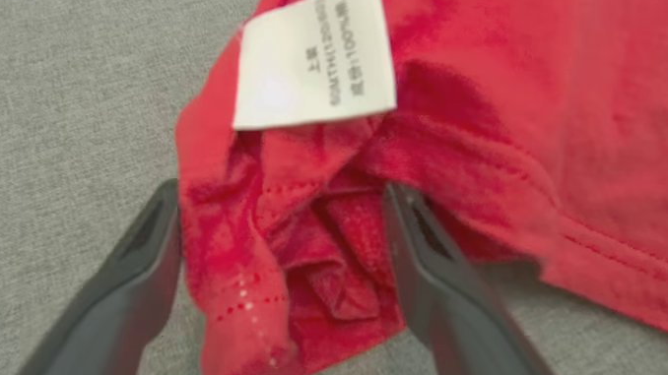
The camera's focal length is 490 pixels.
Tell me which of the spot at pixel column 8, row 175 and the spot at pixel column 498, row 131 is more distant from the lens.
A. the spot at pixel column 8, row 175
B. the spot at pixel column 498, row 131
A

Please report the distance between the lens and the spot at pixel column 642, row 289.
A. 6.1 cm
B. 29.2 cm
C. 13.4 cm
C

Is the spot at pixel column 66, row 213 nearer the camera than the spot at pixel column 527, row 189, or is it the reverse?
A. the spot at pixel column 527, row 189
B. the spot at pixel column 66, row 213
A

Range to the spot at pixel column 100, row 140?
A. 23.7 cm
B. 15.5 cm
B

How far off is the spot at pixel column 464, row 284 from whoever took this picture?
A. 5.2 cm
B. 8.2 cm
B

